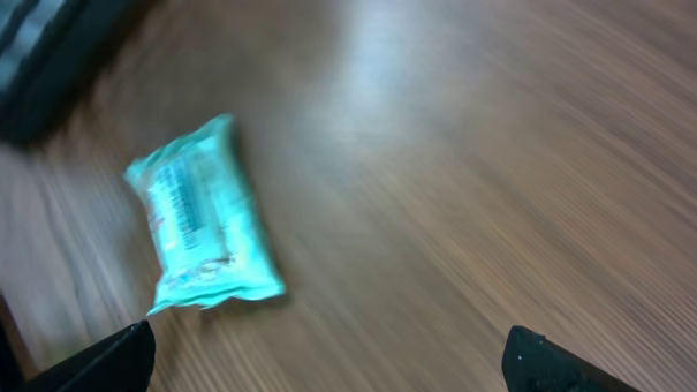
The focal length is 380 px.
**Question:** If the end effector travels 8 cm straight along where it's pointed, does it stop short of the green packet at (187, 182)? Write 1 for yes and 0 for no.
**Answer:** 1

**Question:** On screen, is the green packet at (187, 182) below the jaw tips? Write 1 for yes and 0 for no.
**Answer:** 0

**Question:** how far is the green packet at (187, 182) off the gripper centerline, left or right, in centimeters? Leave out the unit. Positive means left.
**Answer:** +9.5

